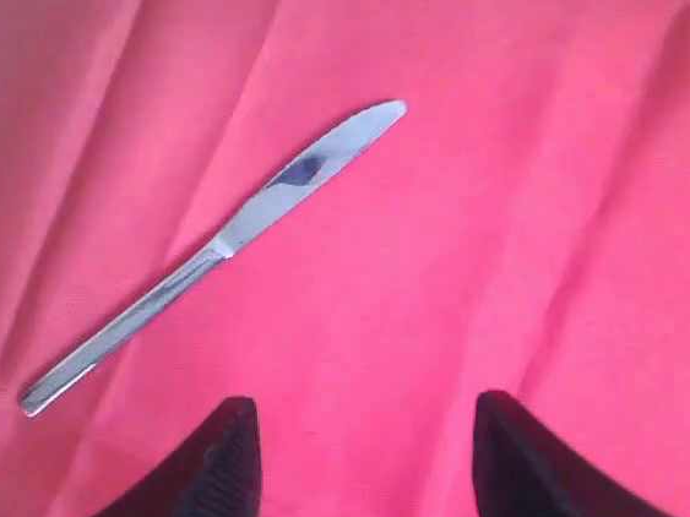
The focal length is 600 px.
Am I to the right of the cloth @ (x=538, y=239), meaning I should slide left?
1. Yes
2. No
2.

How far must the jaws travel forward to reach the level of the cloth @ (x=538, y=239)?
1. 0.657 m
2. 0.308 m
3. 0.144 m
3.

